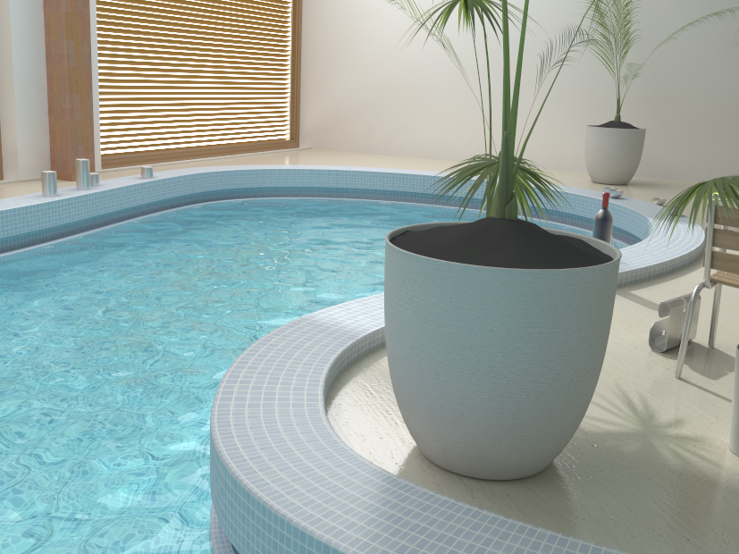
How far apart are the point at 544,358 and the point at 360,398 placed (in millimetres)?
910

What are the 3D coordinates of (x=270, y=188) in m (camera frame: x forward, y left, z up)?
(8.84, 1.11, 1.00)

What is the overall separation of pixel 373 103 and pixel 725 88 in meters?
4.64

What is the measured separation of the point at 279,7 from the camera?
1162cm

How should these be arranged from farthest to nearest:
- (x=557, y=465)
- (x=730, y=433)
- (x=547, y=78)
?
(x=547, y=78)
(x=730, y=433)
(x=557, y=465)

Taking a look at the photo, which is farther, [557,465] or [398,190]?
[398,190]

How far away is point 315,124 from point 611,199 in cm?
576

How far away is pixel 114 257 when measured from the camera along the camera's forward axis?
5743 millimetres

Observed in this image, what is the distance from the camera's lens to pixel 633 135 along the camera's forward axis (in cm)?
885

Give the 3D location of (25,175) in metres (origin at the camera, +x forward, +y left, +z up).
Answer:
(7.50, 3.30, 0.97)

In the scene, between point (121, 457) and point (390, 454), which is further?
point (121, 457)

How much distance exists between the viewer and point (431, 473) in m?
2.28

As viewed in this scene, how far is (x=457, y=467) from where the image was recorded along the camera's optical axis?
2.24m

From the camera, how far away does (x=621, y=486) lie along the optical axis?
226 centimetres

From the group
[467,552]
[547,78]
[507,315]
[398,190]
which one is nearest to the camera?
[467,552]

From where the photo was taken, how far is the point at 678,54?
9504mm

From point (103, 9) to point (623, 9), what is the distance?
19.2 feet

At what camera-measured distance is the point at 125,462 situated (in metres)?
2.78

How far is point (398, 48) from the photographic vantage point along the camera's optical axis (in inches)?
437

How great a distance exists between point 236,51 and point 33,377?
321 inches

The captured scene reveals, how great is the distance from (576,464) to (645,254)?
2.93 meters

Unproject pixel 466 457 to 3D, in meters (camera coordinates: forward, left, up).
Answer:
(2.19, -0.26, -0.49)

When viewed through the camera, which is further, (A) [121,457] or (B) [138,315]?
(B) [138,315]
